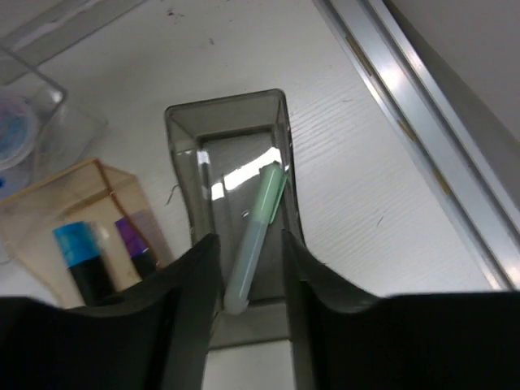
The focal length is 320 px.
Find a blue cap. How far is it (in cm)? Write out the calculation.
Location: (75, 237)
Endpoints: (69, 224), (84, 261)
Apparent size = sqrt((84 - 69)**2 + (261 - 224)**2) = 40 px
Actual size ~ 3.2 cm
Distance = focal length * actual size / apparent size = 320 * 3.2 / 40 = 25.6 cm
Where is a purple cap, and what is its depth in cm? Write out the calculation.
Location: (136, 247)
Endpoints: (122, 219), (140, 254)
Apparent size = sqrt((140 - 122)**2 + (254 - 219)**2) = 39 px
Actual size ~ 3.1 cm
Distance = focal length * actual size / apparent size = 320 * 3.1 / 39 = 25.4 cm
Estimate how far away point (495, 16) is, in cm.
23.3
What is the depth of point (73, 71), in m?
0.281
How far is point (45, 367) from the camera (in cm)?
3.7
